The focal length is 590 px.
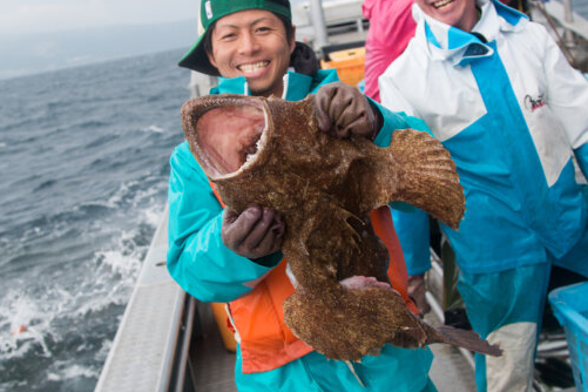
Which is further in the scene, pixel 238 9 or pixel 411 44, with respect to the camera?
pixel 411 44

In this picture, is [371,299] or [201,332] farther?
[201,332]

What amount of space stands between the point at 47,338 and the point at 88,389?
1.78 m

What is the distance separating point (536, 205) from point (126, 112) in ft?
119

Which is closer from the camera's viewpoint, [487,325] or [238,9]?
[238,9]

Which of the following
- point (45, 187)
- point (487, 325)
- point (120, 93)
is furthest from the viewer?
point (120, 93)

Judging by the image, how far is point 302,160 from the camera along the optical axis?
159 centimetres

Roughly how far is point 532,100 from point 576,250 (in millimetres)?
869

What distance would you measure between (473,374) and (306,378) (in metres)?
2.16

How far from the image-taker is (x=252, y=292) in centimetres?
206

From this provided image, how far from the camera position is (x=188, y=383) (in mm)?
3981

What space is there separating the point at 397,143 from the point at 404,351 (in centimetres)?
75

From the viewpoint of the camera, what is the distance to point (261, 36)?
6.78ft

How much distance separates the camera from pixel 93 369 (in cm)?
791

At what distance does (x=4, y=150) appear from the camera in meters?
30.2

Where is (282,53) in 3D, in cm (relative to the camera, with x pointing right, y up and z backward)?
(-4, 51, -209)

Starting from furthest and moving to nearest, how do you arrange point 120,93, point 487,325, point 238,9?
point 120,93, point 487,325, point 238,9

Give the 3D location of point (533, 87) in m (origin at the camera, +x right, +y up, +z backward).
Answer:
(1.06, 0.48, -2.59)

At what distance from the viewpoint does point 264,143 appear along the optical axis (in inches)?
58.8

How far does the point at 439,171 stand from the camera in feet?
5.67

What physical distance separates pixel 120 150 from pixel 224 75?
22156mm

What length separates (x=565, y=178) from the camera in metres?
2.66

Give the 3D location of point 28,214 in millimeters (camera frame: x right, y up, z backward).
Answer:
(-7291, -491, -16615)
